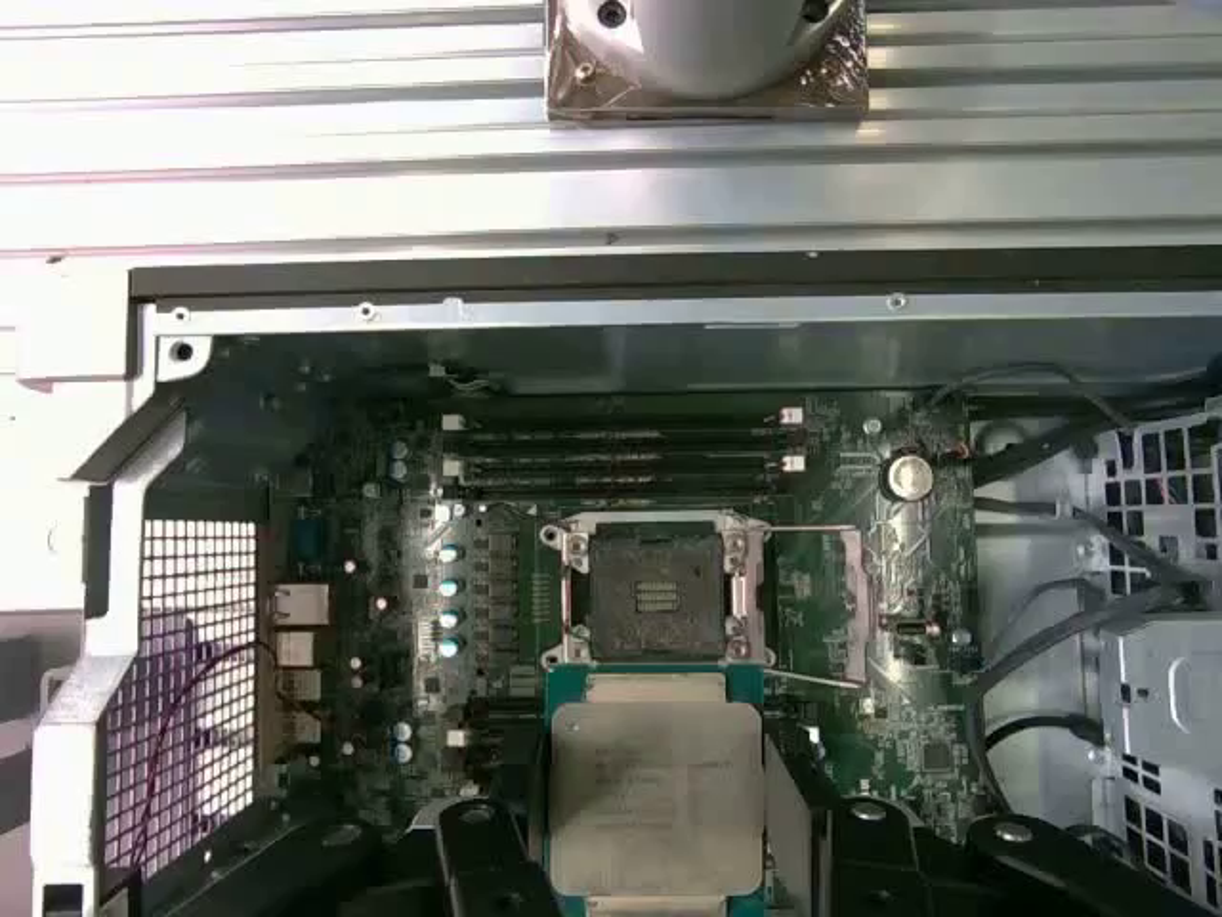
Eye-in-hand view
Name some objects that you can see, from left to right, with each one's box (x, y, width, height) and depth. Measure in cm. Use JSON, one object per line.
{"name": "perforated metal bracket", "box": [31, 416, 154, 497], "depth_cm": 19.2}
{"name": "green computer motherboard", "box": [283, 392, 700, 447], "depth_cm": 34.2}
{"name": "black cable", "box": [964, 588, 216, 224], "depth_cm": 26.4}
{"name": "black cable", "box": [968, 386, 243, 44], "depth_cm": 35.3}
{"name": "black cable", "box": [972, 394, 235, 95], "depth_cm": 34.8}
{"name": "black cable", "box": [974, 497, 233, 88], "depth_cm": 30.0}
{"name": "black cable", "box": [985, 713, 121, 38], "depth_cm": 33.4}
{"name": "black cable", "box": [985, 577, 119, 82], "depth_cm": 34.3}
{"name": "black cable", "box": [1065, 823, 83, 48], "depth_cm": 33.6}

